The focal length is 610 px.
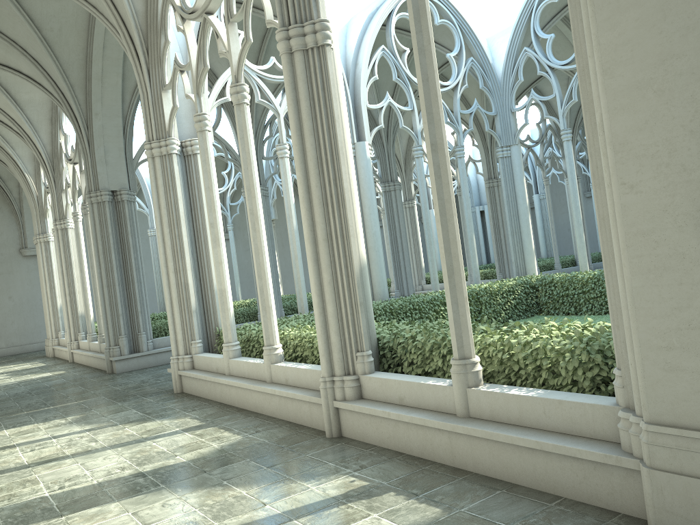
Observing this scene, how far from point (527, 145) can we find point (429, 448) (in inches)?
764

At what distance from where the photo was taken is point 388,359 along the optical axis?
6.19m

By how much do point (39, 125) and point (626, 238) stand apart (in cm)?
1715

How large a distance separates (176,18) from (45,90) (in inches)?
263

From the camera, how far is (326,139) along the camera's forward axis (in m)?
5.94

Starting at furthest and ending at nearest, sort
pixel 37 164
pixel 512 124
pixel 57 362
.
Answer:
pixel 37 164
pixel 57 362
pixel 512 124

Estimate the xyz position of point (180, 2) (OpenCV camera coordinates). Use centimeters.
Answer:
(-243, -373, 869)

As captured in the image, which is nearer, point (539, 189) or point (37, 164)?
point (37, 164)

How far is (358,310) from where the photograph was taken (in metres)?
5.90

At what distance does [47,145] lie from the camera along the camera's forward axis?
17.0m

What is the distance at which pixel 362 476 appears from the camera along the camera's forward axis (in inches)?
186

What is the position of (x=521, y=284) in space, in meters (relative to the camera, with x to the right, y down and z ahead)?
(3.70, 0.48, 13.04)

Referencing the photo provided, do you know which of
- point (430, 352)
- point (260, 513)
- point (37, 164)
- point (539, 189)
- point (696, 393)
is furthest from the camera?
point (539, 189)

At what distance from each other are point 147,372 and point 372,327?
820 centimetres

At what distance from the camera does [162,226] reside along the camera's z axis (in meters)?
9.81

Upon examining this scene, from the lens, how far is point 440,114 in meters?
4.74

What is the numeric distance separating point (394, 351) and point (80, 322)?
45.0ft

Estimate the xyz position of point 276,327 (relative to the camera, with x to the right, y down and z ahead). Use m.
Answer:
(-0.92, 0.81, 7.56)

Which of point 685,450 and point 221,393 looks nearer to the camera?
point 685,450

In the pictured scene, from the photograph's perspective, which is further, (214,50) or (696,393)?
(214,50)

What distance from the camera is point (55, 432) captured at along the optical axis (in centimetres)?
790

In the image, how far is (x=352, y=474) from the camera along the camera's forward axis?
15.7 feet

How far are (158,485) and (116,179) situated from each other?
1006cm
